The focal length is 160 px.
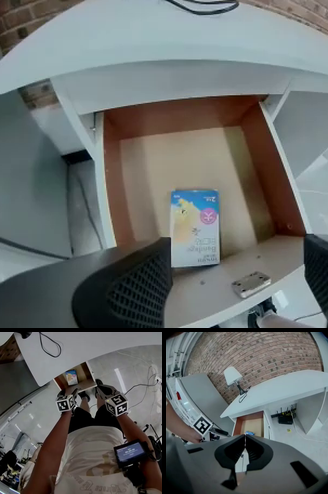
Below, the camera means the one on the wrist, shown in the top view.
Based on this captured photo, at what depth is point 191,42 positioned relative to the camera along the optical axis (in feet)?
0.328

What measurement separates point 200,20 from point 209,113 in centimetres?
17.4

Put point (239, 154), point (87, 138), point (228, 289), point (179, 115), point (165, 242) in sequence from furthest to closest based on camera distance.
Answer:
point (239, 154) → point (179, 115) → point (87, 138) → point (228, 289) → point (165, 242)

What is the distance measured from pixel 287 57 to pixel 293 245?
0.896 feet

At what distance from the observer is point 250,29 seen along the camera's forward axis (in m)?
0.140

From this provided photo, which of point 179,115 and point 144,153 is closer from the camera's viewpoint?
point 179,115

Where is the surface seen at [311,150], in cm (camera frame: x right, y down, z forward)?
(71.9, -6.5, 58.7)

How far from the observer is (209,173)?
1.070 feet

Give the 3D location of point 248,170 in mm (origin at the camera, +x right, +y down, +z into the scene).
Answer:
(180, 16, 324)

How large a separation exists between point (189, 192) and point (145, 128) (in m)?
0.148

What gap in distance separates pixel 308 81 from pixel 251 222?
0.308 m

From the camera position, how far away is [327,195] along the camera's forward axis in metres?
0.661

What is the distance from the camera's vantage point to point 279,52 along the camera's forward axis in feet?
0.339

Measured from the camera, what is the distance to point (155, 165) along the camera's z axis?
0.336 meters

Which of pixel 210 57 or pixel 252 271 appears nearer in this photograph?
pixel 210 57

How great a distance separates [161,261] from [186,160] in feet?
0.869

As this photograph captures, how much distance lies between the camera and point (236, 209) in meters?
0.301

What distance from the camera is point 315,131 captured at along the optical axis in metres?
0.536

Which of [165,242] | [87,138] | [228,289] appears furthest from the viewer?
[87,138]

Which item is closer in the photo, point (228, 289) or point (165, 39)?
point (165, 39)

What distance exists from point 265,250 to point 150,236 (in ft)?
0.672

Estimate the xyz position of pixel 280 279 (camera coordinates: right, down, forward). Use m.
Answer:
(0.115, 0.137, 0.129)

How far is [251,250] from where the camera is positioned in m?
0.255
